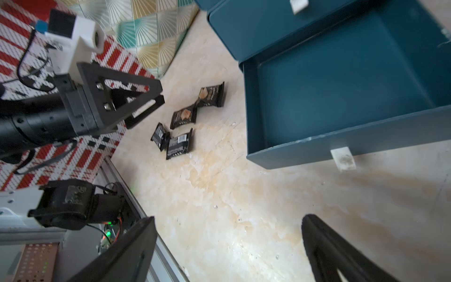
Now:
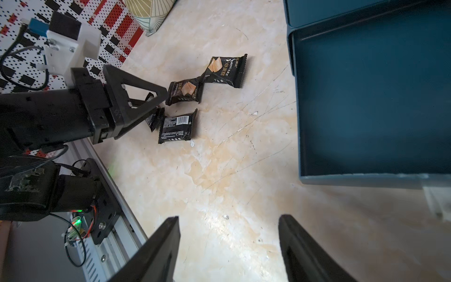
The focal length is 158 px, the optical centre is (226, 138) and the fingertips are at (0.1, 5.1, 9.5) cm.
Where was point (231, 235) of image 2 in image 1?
[219, 220]
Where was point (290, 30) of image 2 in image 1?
[238, 63]
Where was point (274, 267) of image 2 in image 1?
[251, 238]
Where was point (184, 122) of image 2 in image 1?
[183, 139]
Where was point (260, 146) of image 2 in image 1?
[237, 147]
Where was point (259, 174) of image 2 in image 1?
[238, 169]
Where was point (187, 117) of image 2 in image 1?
[185, 135]
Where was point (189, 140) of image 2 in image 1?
[188, 153]
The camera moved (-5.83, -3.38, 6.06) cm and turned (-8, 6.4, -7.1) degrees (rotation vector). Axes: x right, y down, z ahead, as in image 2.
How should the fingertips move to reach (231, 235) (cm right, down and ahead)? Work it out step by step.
Match in image 1: (219, 220)
Lens distortion: small
With the camera's turn undone = (219, 220) rotated by (8, -6.4, 7.1) degrees = (194, 192)
Disparity in y = 192 − 235 = -43 px
Pixels from centre = 192 − 138 = 54 px
Depth = (focal length × move down − pixels from centre × move ahead) / disparity = (158 × (-3.38) − 54 × 6.06) / (-43) = (-534.04 − 327.24) / (-43) = -861.28 / (-43) = 20.0 cm
Right of the camera ≈ 0.6 cm
Down from the camera ≈ 11.4 cm
From the fingertips = (right, down, depth) − fingertips = (0.6, 11.4, 20.0) − (0.1, 5.1, 9.5) = (0.5, 6.3, 10.5) cm
Is that point where the fingertips would close? no
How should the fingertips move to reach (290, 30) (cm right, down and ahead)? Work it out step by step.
Match in image 1: (238, 63)
Lens distortion: small
With the camera's turn undone = (238, 63) rotated by (8, -6.4, 7.1) degrees = (232, 36)
Disparity in x = 232 − 290 = -58 px
Pixels from centre = 232 − 226 = 6 px
Depth = (focal length × move right − pixels from centre × move ahead) / disparity = (158 × (-5.83) − 6 × 6.06) / (-58) = (-921.14 − 36.36) / (-58) = -957.5 / (-58) = 16.5 cm
Right of the camera ≈ 6.7 cm
Down from the camera ≈ -10.6 cm
From the fingertips = (right, down, depth) − fingertips = (6.7, -10.6, 16.5) − (0.1, 5.1, 9.5) = (6.6, -15.7, 7.0) cm
Is that point where the fingertips would close? no
